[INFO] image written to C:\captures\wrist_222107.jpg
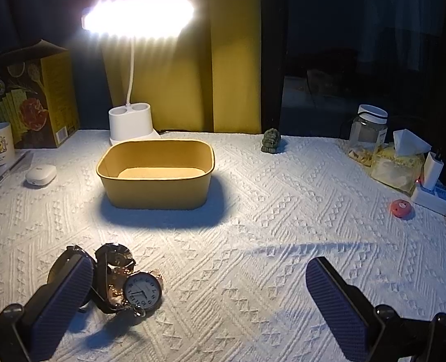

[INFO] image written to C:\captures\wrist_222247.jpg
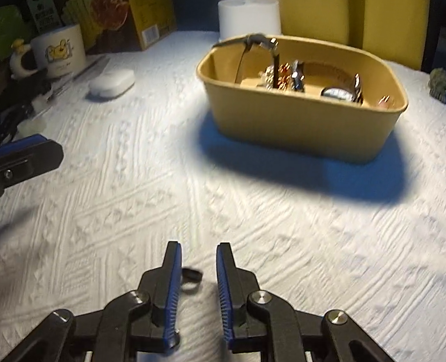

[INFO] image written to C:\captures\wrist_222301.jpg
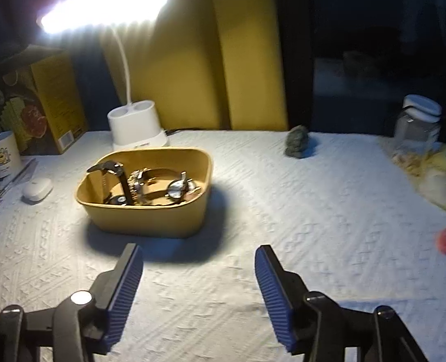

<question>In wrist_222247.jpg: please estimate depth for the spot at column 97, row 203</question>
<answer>about 17.4 cm</answer>
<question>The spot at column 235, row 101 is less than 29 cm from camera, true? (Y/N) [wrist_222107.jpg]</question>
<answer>N</answer>
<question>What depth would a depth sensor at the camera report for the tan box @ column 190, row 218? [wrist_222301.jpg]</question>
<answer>about 25.9 cm</answer>
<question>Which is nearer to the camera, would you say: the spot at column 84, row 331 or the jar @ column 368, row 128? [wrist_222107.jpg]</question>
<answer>the spot at column 84, row 331</answer>
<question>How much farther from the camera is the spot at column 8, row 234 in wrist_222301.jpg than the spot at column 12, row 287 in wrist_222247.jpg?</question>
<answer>15.3 cm</answer>
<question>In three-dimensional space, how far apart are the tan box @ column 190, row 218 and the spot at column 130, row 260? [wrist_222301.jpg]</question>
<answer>about 16.6 cm</answer>
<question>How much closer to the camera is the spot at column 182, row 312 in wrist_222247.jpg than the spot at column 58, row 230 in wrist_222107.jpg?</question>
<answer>16.3 cm</answer>
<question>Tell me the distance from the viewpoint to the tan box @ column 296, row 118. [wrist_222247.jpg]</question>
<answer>about 16.1 cm</answer>
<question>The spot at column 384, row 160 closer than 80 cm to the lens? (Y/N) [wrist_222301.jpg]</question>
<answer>Y</answer>
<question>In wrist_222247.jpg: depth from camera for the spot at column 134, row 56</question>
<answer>about 36.4 cm</answer>
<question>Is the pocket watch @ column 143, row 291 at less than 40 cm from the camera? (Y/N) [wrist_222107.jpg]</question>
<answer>Y</answer>
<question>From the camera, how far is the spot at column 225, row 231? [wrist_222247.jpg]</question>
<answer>about 15.3 cm</answer>
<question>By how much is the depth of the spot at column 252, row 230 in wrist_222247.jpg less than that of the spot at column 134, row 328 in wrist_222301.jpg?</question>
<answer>3.9 cm</answer>
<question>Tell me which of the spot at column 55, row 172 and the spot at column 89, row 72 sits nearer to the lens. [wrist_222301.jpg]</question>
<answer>the spot at column 55, row 172</answer>
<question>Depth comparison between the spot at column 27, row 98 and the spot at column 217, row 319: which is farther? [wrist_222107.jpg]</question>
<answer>the spot at column 27, row 98</answer>
